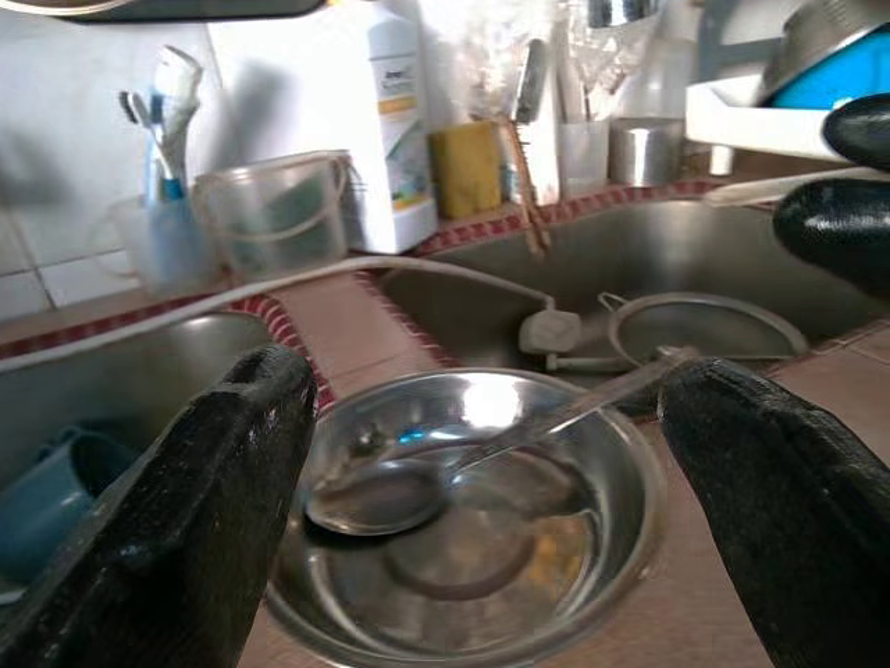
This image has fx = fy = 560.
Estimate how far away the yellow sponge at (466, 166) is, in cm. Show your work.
Actual span ≈ 9.1 cm
Opposite edges: (461, 125), (473, 213)
Span in pixels = √((473 − 461)² + (213 − 125)²) = 89 px
Depth = focal length × actual span / span in pixels = 560 × 9.1 / 89 = 57.3 cm
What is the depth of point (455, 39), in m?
0.57
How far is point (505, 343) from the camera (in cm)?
61.1
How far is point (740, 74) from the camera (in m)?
0.65
